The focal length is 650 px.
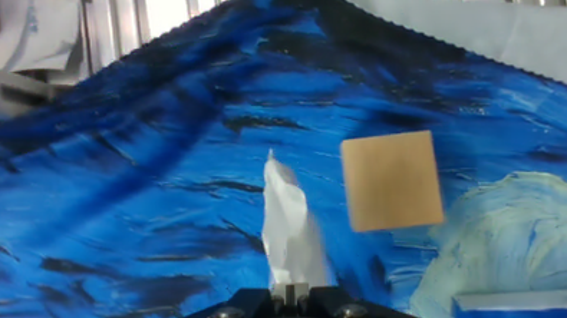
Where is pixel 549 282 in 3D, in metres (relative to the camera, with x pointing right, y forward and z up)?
(0.187, 0.460, -0.087)

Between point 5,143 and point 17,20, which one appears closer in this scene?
point 5,143

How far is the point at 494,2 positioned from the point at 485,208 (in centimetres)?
14.8

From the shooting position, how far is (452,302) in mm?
458

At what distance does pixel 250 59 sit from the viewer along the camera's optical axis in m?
0.47

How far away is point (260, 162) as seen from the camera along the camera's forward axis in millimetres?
472

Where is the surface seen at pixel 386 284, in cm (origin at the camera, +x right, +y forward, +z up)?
(7.3, 46.5, -8.9)

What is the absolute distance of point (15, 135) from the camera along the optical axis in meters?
0.41

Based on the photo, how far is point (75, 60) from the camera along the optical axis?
1.568 feet

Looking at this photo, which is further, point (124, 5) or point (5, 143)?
point (124, 5)

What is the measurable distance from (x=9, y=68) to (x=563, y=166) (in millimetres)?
400

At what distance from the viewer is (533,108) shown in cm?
46.5

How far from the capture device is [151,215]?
47.1 cm

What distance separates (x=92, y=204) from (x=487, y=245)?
0.930 ft

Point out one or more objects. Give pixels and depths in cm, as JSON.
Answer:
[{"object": "largest wooden cube", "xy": [392, 181], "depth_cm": 41.3}]

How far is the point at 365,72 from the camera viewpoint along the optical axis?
0.47 meters

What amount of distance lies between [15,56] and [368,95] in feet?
0.84
